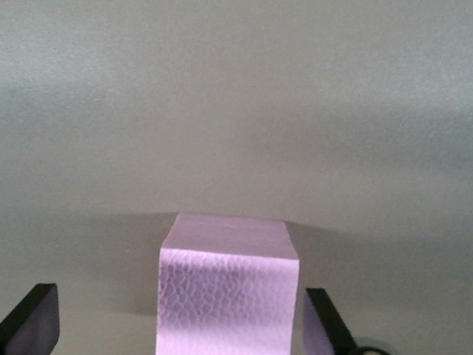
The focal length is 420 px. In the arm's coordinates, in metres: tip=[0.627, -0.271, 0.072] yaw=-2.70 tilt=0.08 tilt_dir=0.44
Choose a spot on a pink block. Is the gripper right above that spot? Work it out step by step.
Pink block: at (228, 302)
Spot straight below the gripper: (186, 293)
Gap right in the picture ≈ 0.018 m
Gap up in the picture ≈ -0.004 m
Picture right, in the arm's axes = (cos(yaw), sin(yaw)) = (cos(-2.70), sin(-2.70)) = (-0.904, -0.427)
Picture up, in the arm's axes = (-sin(yaw), cos(yaw)) = (0.427, -0.904)
Move = gap right × picture right + gap up × picture up = 0.018 × (-0.904, -0.427) + (-0.004) × (0.427, -0.904) = (-0.018, -0.004) m
New position = tip + move = (0.627, -0.271) + (-0.018, -0.004) = (0.609, -0.275) m
Distance to move = √((-0.018)² + (-0.004)²) = 0.018 m
Lined up (within 0.02 m)? 0.018 < 0.02, so yes
